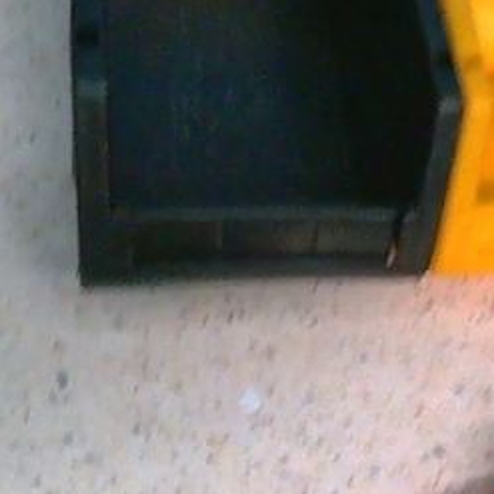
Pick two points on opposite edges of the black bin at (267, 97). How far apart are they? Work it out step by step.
True size ≈ 11.8 cm
Opposite edges: (72, 45), (444, 37)
Size in pixels = √((444 - 72)² + (45 - 37)²) = 372 px
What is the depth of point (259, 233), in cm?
25.6
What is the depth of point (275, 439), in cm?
27.3
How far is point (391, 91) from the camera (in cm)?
28.5
